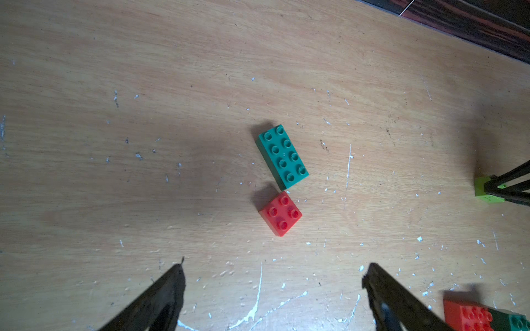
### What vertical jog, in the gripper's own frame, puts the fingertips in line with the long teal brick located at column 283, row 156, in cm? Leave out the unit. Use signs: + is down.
-0.4

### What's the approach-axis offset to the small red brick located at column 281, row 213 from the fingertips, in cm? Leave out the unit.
9.0

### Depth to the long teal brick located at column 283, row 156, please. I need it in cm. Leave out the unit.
20.8

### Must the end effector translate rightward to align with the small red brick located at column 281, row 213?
Yes

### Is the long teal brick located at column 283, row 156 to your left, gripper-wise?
No

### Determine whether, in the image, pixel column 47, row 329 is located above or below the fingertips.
Below

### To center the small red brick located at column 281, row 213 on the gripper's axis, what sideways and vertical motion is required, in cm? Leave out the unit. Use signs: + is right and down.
(1.3, 4.0)

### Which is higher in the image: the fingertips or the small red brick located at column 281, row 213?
The small red brick located at column 281, row 213

